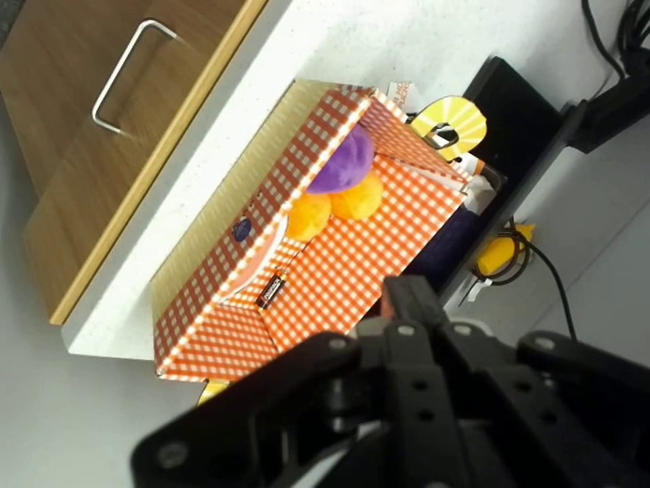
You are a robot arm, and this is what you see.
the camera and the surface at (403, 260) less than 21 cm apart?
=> no
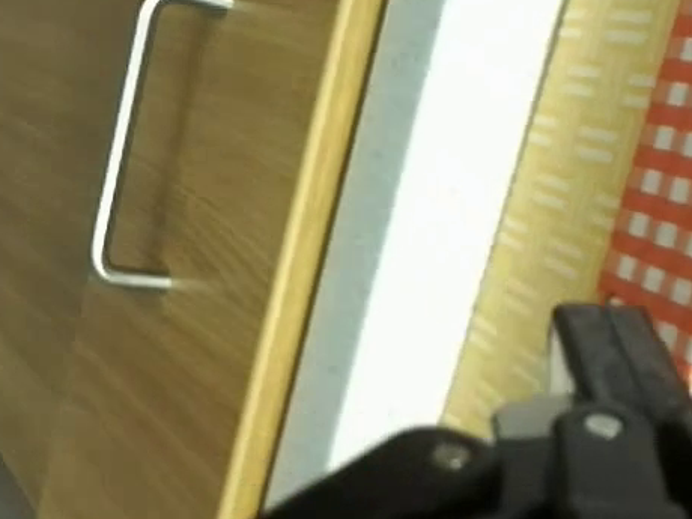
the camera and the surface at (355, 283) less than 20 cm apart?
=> no
